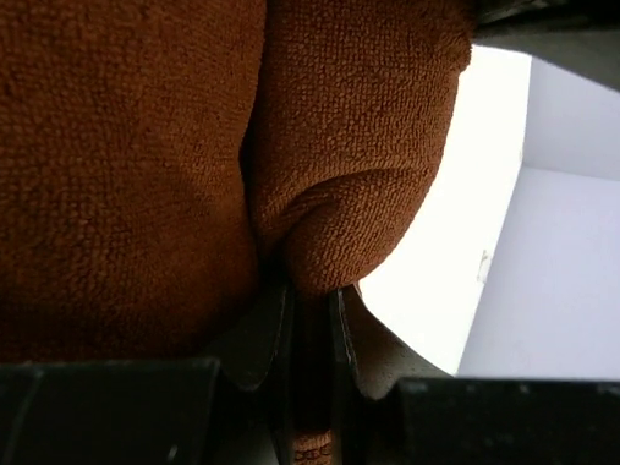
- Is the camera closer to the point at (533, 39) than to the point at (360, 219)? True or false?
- true
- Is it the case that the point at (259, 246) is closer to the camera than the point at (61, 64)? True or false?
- false
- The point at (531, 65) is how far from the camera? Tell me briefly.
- Depth: 67.3 centimeters.
